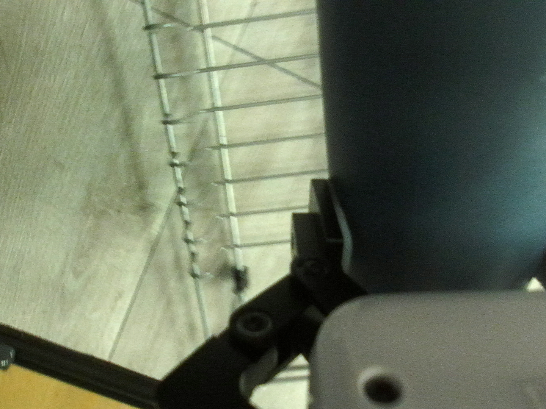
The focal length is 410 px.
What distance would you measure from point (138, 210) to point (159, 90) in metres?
0.093

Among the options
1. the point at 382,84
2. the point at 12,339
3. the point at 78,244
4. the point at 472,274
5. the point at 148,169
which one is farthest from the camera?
the point at 12,339

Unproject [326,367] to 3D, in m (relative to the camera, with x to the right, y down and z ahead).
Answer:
(0.009, 0.029, 0.072)

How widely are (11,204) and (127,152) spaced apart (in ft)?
0.337

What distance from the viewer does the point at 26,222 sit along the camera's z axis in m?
0.315

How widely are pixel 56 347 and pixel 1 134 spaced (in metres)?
0.188

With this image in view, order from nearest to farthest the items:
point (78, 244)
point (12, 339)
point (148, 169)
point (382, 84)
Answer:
point (382, 84) → point (148, 169) → point (78, 244) → point (12, 339)

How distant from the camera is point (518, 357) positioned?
0.230 feet

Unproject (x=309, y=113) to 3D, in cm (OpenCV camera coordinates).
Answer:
(2.5, -6.4, 28.7)

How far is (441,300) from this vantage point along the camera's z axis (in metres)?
0.081

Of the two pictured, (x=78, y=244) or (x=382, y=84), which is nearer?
(x=382, y=84)

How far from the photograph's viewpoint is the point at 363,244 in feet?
0.420

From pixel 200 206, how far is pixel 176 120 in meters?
0.066

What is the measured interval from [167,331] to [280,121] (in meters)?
0.205

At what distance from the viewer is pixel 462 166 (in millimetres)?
95

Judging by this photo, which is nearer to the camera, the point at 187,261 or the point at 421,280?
the point at 421,280

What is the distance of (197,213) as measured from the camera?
1.026 feet

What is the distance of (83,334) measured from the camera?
0.353 m

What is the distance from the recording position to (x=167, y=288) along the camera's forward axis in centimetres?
33.8

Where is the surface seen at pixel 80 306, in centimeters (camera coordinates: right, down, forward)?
(-16.3, 8.6, 34.3)

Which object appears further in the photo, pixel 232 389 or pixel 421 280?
pixel 421 280

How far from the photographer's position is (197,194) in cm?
30.7

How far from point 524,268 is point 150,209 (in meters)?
0.255
